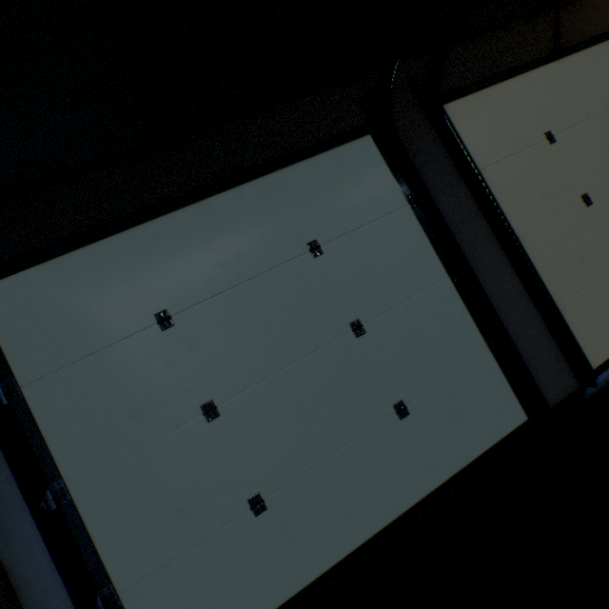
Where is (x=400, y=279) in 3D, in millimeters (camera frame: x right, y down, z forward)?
(575, -152, 1830)

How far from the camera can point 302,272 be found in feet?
5.67

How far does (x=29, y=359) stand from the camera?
1434 mm

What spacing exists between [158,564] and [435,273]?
2087 millimetres

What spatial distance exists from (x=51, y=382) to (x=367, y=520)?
1.71 m

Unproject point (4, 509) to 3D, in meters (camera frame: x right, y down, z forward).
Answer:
(-1.34, 0.91, 1.35)

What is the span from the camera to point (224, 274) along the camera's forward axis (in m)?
1.65

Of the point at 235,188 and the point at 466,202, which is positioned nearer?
the point at 235,188

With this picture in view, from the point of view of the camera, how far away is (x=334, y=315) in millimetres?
1727

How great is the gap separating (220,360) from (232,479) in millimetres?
588

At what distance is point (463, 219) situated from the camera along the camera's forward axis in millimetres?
2000

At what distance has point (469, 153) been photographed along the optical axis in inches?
80.9

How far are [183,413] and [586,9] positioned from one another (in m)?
4.29

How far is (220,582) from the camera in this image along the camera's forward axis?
4.72ft

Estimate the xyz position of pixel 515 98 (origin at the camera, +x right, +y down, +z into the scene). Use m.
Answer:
(1.52, -1.49, 2.20)

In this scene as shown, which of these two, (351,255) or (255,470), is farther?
(351,255)

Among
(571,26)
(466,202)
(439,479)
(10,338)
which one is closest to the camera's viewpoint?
(10,338)

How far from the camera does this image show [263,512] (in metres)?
1.51

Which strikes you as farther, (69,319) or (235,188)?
(235,188)

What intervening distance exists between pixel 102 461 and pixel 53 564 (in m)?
0.47

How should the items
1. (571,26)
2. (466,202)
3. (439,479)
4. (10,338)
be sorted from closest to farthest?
(10,338), (439,479), (466,202), (571,26)

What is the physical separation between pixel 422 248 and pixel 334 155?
2.59 feet

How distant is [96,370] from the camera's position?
1476 millimetres
